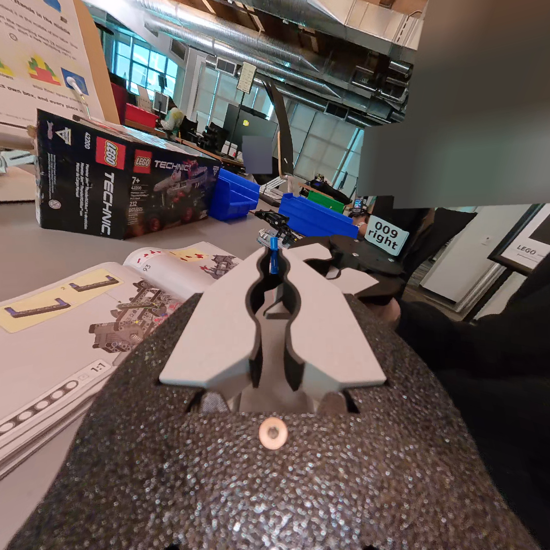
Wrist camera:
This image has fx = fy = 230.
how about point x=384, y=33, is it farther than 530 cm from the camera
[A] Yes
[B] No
B

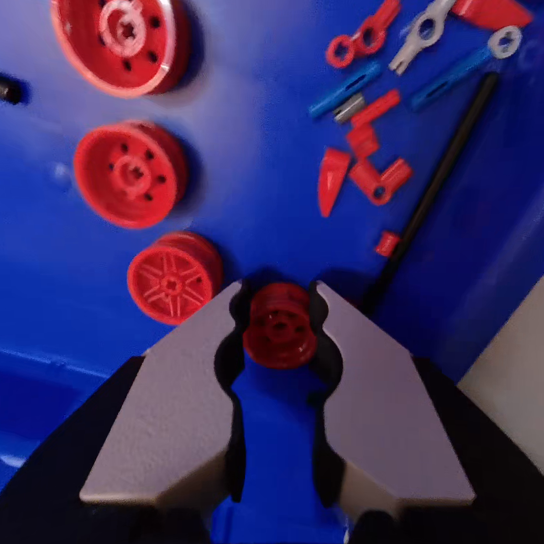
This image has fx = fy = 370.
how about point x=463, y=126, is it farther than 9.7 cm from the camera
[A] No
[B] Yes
B

